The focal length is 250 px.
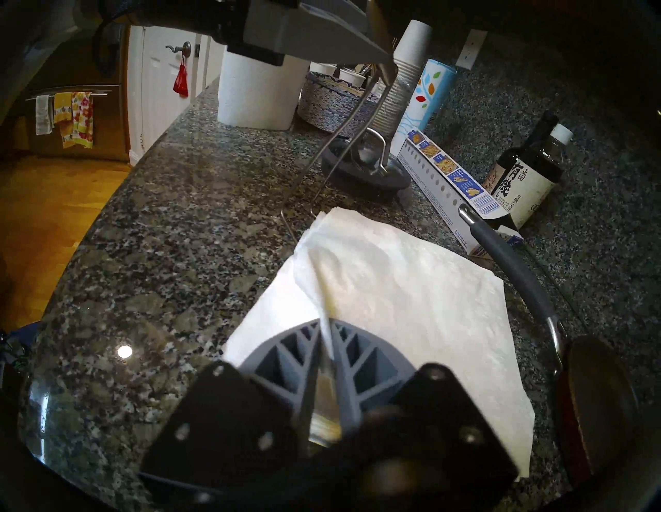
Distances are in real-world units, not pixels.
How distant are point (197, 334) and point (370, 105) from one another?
52.5cm

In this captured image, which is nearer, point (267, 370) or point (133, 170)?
point (267, 370)

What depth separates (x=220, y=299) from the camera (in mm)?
178

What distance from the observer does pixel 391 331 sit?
0.14 metres

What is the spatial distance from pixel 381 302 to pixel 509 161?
40.7cm

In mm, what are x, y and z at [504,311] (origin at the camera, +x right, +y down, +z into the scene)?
(140, 45, 182)

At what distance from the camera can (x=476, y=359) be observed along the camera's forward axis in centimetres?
13.9

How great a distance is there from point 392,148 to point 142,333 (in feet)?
1.91

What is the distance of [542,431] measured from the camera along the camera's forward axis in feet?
0.55

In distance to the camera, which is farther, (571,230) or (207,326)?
(571,230)

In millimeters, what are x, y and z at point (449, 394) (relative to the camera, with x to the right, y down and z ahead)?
(35, 40, 65)

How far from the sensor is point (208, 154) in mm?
324

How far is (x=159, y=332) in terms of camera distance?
0.15m

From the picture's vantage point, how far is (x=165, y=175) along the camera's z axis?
0.862 ft

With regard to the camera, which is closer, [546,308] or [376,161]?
[546,308]

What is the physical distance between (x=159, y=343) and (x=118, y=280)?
0.200 feet

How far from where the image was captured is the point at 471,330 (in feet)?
0.51
